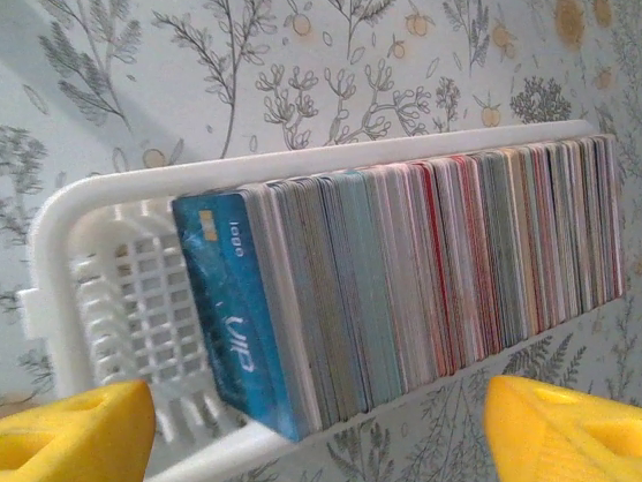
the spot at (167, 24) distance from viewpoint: 0.171 m
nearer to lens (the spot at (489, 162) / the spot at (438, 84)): the spot at (489, 162)
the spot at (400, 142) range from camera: 0.178 m
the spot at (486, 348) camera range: 0.189 m
